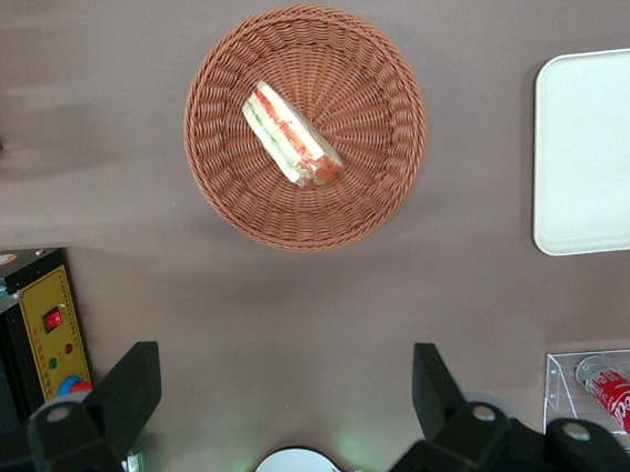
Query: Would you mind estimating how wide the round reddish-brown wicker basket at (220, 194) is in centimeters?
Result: 29 centimetres.
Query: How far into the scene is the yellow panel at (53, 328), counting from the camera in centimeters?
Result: 58 centimetres.
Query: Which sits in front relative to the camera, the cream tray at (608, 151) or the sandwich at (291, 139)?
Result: The sandwich.
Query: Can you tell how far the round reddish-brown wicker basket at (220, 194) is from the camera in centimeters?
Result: 55 centimetres.
